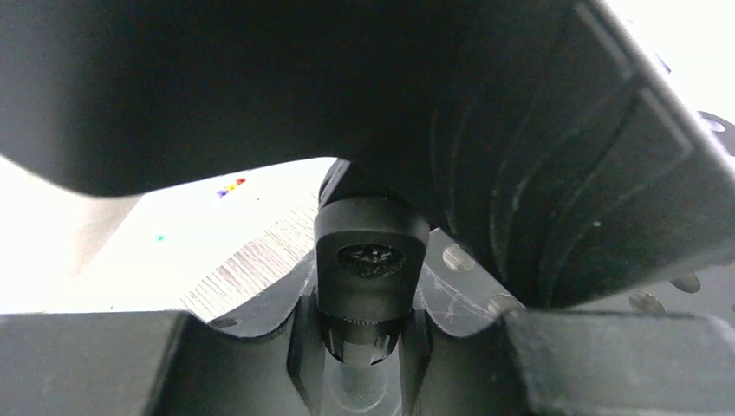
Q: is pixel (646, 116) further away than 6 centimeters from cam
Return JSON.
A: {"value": false}
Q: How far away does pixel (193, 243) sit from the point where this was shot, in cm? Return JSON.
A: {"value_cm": 26.4}
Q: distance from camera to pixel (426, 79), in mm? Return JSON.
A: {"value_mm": 54}
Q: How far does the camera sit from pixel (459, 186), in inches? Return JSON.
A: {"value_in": 2.5}
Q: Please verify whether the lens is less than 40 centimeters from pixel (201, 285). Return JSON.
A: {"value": true}
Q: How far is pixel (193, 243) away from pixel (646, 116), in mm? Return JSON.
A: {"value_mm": 272}
